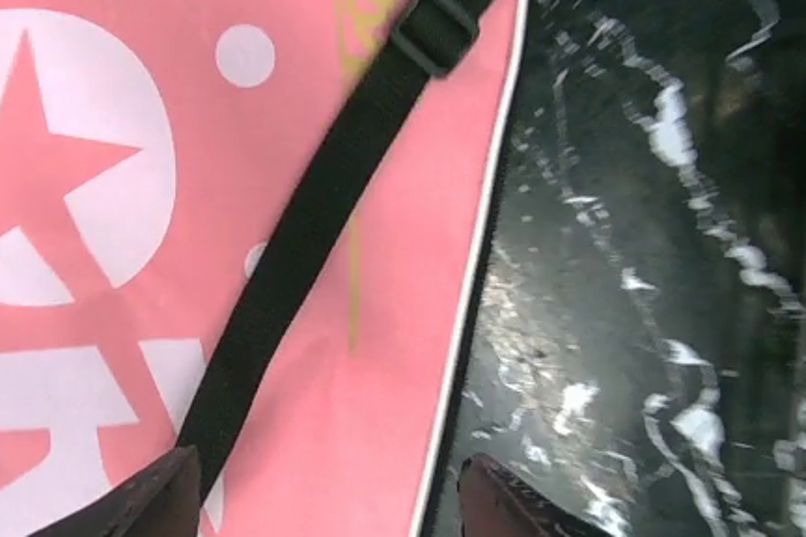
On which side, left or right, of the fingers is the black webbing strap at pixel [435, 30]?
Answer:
right
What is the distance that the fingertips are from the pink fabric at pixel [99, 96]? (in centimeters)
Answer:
approx. 15.2 centimeters
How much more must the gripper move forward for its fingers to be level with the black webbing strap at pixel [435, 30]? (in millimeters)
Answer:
approx. 137 millimeters
